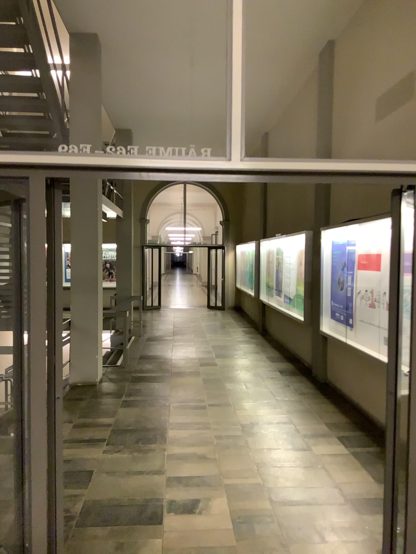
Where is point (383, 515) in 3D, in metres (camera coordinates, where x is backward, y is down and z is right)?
(-2.41, 1.29, 0.93)

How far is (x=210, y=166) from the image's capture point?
6.57 ft

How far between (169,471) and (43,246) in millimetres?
2430

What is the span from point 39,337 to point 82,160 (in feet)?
2.66

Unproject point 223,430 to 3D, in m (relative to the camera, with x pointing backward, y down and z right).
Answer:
(-4.58, 1.59, 0.16)

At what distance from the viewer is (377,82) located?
4.80 m

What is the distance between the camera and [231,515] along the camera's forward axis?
3.10 meters

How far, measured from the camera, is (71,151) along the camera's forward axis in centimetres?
196

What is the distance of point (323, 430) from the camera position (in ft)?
15.3

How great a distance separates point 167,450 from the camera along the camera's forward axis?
13.5 feet

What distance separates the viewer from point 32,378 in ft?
6.57

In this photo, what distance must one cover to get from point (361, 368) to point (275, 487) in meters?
1.92

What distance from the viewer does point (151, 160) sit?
1.95 metres

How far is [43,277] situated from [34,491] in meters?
0.93

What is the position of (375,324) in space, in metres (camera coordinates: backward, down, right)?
(-4.69, 0.55, 1.71)

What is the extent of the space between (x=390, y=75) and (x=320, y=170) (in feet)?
10.6

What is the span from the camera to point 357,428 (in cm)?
472

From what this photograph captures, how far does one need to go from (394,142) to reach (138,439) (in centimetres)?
382

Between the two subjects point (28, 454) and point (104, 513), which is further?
point (104, 513)
